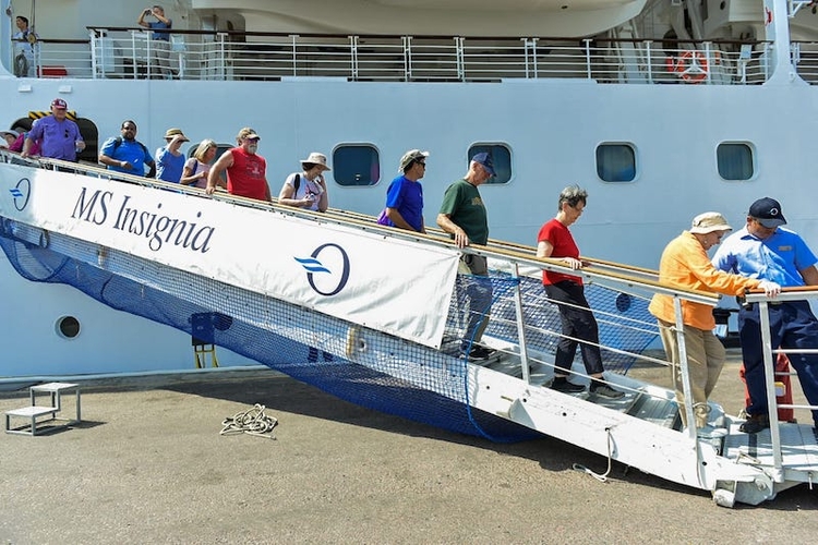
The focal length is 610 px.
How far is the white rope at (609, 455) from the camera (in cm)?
395.1
